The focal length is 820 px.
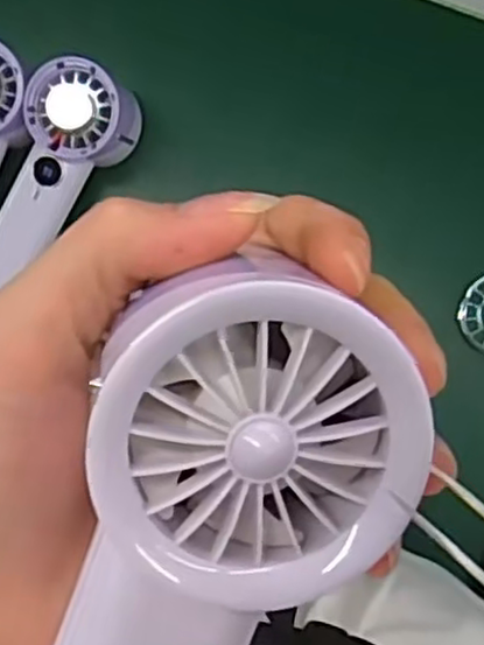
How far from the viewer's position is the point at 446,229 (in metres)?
0.601

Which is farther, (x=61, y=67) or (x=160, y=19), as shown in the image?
(x=160, y=19)

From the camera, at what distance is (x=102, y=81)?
53.8cm

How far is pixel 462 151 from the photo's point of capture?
598mm

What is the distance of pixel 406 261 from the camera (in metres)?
0.607

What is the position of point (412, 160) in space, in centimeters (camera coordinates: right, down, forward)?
(12.6, -11.9, 60.8)

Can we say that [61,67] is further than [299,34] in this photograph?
No

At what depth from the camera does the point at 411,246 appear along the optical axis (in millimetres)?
607

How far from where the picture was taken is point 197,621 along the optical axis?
166mm

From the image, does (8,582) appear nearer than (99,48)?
Yes

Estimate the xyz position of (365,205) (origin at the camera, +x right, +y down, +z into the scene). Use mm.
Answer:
(93, -87, 617)

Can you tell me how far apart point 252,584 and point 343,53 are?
0.525 m

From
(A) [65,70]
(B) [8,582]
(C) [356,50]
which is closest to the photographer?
(B) [8,582]

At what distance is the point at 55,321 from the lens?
6.48 inches

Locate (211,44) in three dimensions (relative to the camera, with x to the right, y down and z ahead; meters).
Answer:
(-0.022, -0.204, 0.617)

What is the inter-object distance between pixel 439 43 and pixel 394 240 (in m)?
0.142

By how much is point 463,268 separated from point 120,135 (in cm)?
25.9

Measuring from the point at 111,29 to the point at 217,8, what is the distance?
0.260ft

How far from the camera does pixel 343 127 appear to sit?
61.6 cm

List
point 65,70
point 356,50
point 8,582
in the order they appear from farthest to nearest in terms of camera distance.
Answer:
1. point 356,50
2. point 65,70
3. point 8,582

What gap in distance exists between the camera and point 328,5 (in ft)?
1.987

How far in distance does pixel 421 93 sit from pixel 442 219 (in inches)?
3.61

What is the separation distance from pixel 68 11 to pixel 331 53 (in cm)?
19.6
